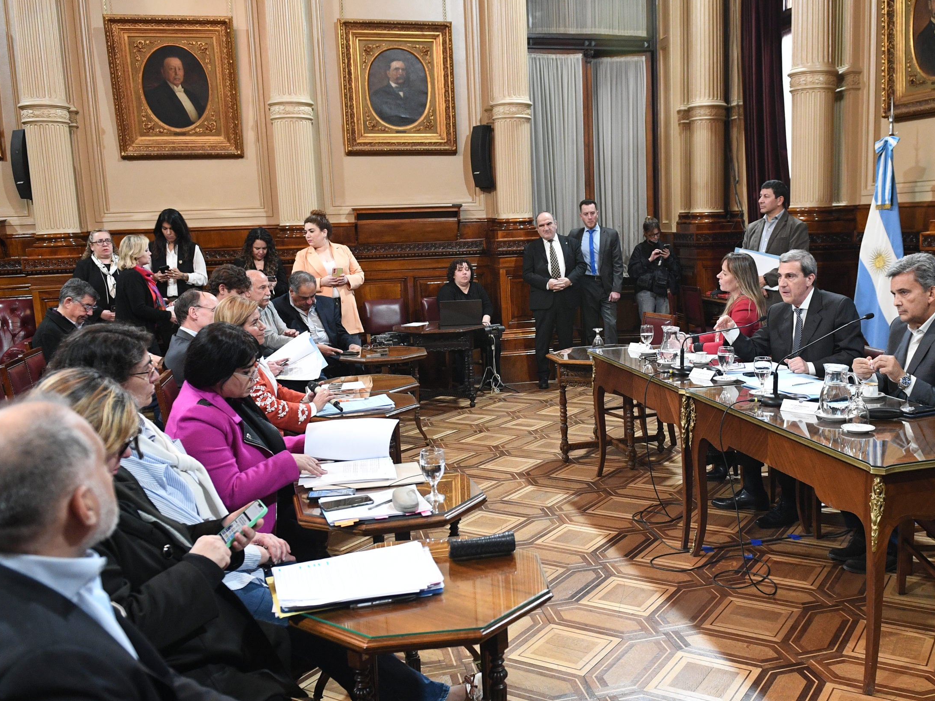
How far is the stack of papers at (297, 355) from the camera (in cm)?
485.2
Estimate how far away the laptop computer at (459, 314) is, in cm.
797.7
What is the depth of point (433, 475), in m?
2.799
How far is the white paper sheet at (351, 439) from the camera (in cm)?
329.5
